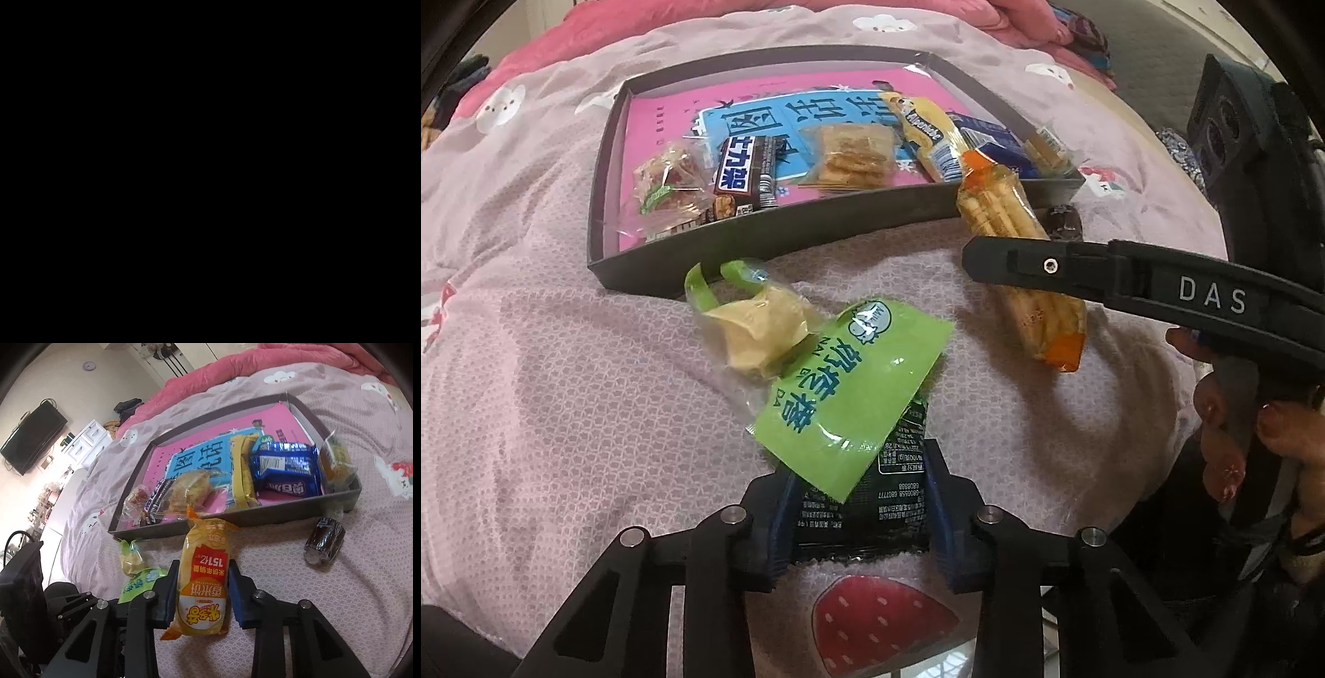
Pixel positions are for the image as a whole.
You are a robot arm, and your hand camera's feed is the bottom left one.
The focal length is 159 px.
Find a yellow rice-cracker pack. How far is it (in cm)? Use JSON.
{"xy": [204, 580], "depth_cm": 9.5}
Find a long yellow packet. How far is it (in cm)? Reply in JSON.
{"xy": [241, 477], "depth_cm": 13.2}
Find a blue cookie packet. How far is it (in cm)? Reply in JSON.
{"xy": [287, 469], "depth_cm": 11.6}
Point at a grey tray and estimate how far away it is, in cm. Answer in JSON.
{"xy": [258, 516], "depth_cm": 12.0}
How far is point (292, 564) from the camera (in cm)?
10.7
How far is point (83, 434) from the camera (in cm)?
101.5
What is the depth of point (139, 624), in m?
0.054
